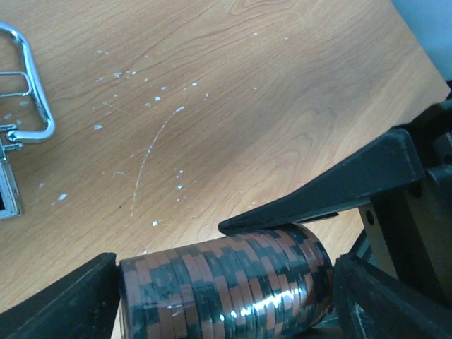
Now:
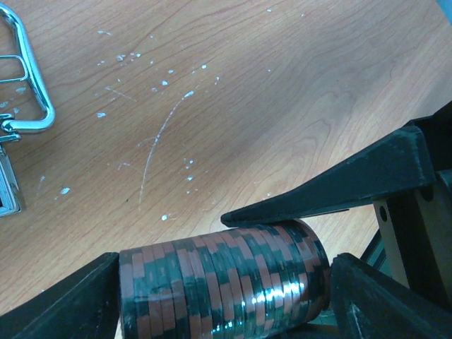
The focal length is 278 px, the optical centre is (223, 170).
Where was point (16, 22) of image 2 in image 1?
[22, 43]
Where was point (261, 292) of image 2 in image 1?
moved
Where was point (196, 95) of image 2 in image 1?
[187, 110]
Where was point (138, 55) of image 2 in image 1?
[134, 73]
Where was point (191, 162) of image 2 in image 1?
[180, 171]
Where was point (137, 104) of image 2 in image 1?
[131, 118]
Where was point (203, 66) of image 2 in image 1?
[194, 84]
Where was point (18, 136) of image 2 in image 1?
[21, 145]
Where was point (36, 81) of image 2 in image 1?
[38, 95]
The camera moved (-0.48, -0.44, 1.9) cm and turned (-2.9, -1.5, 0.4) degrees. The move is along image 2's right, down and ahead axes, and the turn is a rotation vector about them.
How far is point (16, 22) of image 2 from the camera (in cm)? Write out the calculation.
Match in image 1: (22, 43)
Lens distortion: small
With the camera's turn undone = (22, 43) rotated by (2.9, 1.5, -0.4) degrees = (27, 30)
Shift in x = 27 - 16 = 11 px
Pixels from centre = 27 - 223 = -196 px
Depth = (focal length · move right - pixels from centre · move ahead) / shift = (278 · (-0.48) - (-196) · 1.9) / 11 = (-133.44 - (-372.4)) / 11 = 238.96 / 11 = 21.7 cm
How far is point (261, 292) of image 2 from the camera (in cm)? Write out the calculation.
Match in image 1: it moved, so can't triangulate
Depth ≈ 8.6 cm
